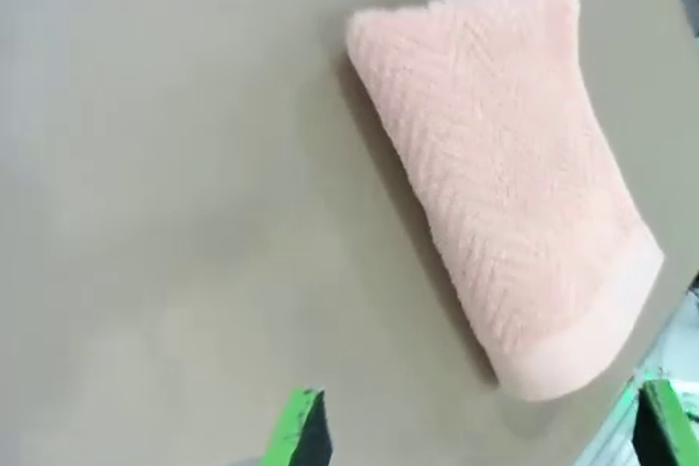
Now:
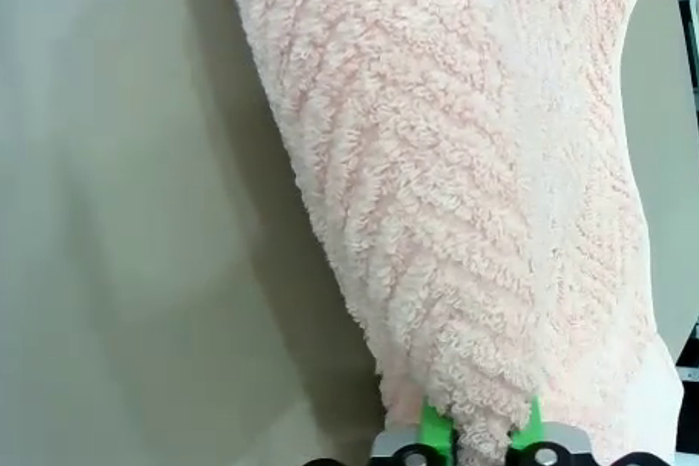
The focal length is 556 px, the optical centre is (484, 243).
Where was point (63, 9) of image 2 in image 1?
[319, 92]
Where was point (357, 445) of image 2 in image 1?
hidden
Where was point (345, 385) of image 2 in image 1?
hidden
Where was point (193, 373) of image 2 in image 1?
[401, 232]
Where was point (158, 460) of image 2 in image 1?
[390, 271]
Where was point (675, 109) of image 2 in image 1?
[676, 55]
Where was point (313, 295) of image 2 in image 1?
hidden
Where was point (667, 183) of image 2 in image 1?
[676, 113]
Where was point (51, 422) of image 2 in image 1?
[346, 254]
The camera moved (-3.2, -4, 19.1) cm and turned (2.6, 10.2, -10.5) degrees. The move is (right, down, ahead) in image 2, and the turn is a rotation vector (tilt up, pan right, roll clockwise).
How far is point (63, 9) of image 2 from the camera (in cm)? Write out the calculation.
In image 1: (319, 92)
Lens distortion: too large to triangulate
Depth by eye ≈ 9.5 cm
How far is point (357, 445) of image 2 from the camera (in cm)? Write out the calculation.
In image 1: hidden, so can't triangulate
Depth by eye ≈ 17.6 cm
